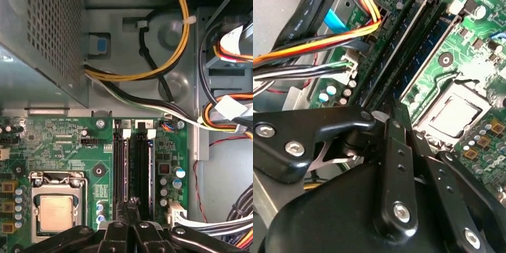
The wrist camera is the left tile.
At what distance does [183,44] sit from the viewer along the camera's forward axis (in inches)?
6.05

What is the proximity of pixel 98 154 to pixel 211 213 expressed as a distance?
124 mm

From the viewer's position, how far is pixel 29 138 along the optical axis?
0.619 ft

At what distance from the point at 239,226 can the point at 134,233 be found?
0.253ft

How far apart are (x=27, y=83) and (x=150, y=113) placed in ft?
0.40

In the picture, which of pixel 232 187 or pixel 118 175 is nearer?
pixel 118 175

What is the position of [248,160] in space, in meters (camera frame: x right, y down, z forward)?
(0.119, 0.033, 0.210)

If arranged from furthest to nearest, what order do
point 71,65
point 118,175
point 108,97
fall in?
point 108,97 > point 118,175 > point 71,65

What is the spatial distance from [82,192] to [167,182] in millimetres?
76

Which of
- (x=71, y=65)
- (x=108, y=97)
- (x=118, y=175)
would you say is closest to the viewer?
(x=71, y=65)

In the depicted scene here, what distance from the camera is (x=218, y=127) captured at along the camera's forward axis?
0.17m

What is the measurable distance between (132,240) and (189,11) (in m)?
0.20

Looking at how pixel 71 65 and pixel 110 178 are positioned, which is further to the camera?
pixel 110 178

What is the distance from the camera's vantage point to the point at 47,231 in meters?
0.18

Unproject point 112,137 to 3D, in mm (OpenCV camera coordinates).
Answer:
(-13, 10, 190)

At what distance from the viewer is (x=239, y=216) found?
0.478 ft

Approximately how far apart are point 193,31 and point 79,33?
4.39 inches

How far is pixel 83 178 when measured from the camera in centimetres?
18.6

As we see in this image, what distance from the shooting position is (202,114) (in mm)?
170

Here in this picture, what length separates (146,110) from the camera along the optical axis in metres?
0.20

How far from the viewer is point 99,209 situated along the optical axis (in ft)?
0.61

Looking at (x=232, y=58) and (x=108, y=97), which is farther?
(x=108, y=97)

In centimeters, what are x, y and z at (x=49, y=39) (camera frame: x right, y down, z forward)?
(-3.4, -3.9, 9.1)
